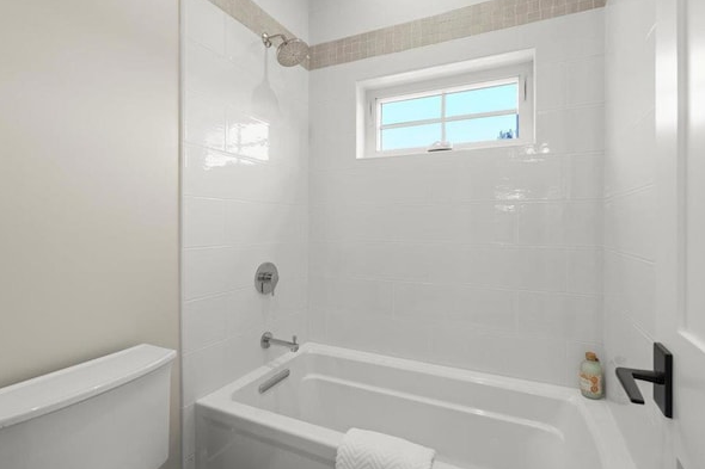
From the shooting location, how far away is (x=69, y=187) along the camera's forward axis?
38.8 inches

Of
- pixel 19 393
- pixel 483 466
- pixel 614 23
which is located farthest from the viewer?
pixel 483 466

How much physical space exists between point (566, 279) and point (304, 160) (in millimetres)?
1447

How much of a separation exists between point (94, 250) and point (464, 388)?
1554 millimetres

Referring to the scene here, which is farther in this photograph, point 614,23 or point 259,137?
point 259,137

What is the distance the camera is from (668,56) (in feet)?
1.94

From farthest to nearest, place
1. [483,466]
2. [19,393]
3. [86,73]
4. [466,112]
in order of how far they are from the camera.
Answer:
[466,112], [483,466], [86,73], [19,393]

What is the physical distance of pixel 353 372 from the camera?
1.85 m

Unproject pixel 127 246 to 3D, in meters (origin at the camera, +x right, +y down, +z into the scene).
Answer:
(-0.73, 0.04, 1.14)

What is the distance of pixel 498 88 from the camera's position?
1.76 metres

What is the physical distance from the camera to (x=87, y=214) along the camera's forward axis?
3.38 feet

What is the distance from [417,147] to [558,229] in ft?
2.66

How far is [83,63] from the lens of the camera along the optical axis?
1013mm

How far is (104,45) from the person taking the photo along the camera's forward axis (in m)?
1.07

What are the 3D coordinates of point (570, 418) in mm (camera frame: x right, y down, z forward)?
(868, 731, 1388)

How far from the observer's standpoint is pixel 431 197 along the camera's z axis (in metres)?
1.74

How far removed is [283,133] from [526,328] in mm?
1521

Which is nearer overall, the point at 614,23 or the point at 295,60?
the point at 614,23

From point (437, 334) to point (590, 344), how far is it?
0.64 m

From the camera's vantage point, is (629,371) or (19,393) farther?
(19,393)

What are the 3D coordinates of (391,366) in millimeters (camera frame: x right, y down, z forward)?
(196, 666, 1764)

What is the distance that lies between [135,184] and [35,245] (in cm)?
33

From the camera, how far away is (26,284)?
2.99 feet
